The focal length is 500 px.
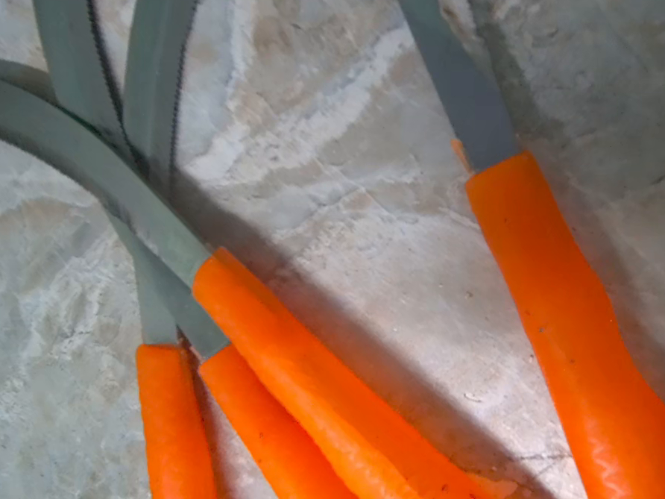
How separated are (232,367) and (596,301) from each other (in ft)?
0.311

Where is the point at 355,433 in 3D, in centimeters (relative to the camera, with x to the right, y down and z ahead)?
(0.6, 4.2, 12.2)

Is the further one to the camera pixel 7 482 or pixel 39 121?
pixel 7 482

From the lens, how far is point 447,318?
0.121 m

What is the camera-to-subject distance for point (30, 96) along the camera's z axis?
0.165 m

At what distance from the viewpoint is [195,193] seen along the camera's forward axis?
151mm

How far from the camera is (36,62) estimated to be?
0.168 m

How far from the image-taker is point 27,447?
0.209 m

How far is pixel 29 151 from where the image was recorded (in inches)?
6.76

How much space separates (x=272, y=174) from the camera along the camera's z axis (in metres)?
0.138

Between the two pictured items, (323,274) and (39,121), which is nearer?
(323,274)

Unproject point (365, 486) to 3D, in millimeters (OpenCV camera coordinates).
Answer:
(9, 54, 121)

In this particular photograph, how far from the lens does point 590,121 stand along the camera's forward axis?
0.097 metres

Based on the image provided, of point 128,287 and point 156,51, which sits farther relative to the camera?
point 128,287

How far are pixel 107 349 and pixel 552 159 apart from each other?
0.146 meters

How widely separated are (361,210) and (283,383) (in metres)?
0.044

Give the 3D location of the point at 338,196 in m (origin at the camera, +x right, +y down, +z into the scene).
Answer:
(0.003, -0.012, 0.129)

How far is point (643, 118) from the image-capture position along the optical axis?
0.301ft

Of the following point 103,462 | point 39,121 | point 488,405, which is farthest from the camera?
point 103,462

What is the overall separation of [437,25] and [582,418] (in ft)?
0.270

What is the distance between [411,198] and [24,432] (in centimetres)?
16.8

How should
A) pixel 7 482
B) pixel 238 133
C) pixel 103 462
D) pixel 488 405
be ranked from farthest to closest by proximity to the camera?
pixel 7 482 → pixel 103 462 → pixel 238 133 → pixel 488 405

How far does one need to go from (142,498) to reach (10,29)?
13.8 cm
